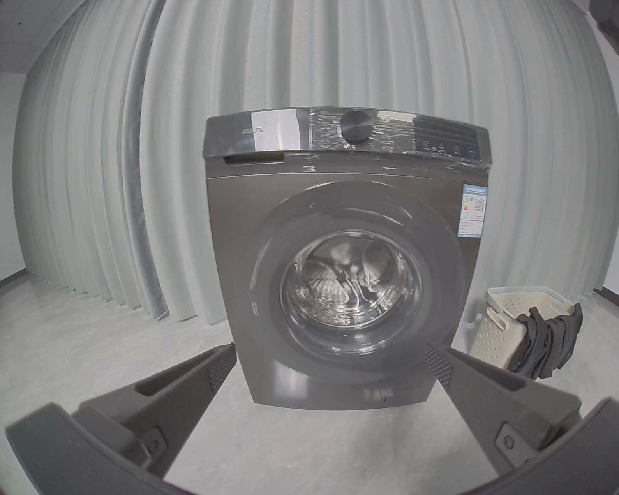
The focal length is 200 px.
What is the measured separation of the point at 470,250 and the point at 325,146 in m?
0.373

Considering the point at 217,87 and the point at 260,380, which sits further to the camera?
the point at 217,87

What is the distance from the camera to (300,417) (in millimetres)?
547

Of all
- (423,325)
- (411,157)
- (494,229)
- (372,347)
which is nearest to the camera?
(411,157)

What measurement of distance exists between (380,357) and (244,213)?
0.440m

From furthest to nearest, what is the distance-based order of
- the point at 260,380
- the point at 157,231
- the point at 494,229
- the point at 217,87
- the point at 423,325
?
the point at 157,231 → the point at 494,229 → the point at 217,87 → the point at 260,380 → the point at 423,325

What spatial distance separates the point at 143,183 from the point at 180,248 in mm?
364

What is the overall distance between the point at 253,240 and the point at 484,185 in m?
0.481

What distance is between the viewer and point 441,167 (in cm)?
31.8

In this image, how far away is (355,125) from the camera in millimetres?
307

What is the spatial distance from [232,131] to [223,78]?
1.967 ft

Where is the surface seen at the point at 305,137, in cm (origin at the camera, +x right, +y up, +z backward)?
(-0.8, 19.3, -32.8)

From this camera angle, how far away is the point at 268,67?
2.079 feet

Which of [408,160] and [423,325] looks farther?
[423,325]

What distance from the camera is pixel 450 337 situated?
1.414ft

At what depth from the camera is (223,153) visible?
345mm

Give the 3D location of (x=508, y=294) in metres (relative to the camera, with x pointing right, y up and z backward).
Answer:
(0.791, -0.193, -0.576)

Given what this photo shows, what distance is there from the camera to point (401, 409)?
20.84 inches

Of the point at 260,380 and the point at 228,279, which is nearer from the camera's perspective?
the point at 228,279

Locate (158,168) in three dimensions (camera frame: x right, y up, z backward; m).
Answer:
(-0.720, 0.368, -0.802)

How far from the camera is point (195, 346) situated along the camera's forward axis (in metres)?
0.855

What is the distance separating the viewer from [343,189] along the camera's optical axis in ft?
1.058

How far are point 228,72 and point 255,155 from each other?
2.227ft
